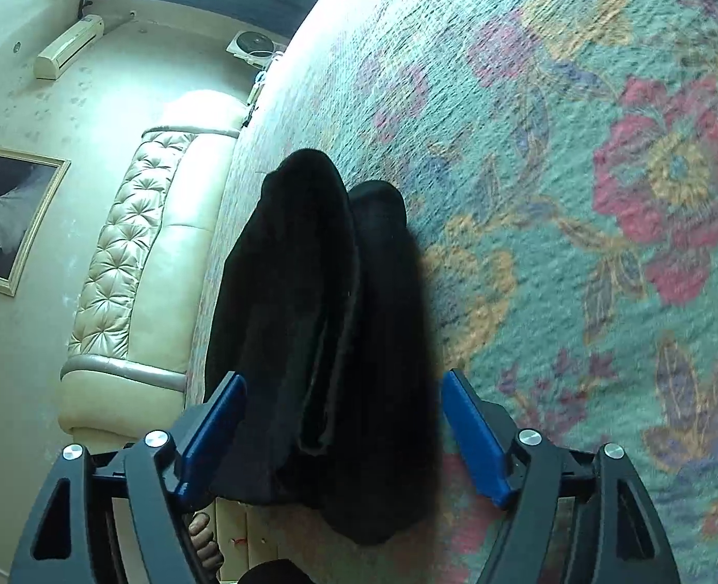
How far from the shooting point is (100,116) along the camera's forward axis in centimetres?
125.6

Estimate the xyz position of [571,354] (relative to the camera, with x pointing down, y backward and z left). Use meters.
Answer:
(0.020, -0.085, -0.069)

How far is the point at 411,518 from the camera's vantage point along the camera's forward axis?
11.8 cm

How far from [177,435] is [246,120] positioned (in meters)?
1.672

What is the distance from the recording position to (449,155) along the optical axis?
0.508 feet

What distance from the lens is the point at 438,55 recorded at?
17.7 centimetres

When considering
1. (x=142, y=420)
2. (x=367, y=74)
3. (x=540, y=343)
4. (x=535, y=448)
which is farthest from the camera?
(x=142, y=420)

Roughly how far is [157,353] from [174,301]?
0.688 feet

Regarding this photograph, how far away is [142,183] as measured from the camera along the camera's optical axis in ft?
3.871

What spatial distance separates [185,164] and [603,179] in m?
1.605

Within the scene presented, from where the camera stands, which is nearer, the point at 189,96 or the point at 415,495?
the point at 415,495

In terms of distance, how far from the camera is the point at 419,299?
14.7cm

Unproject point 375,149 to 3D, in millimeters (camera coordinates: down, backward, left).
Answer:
(-110, -226, -13)

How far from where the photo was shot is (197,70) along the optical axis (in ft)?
5.621

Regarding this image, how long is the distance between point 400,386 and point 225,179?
145.0 centimetres

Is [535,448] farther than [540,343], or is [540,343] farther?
[540,343]

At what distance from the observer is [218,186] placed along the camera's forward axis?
4.199 ft

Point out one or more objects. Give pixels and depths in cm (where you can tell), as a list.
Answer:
- bedspread (577, 190): 9.0 cm
- padded cream headboard (138, 267): 104.1 cm
- pants (324, 319)
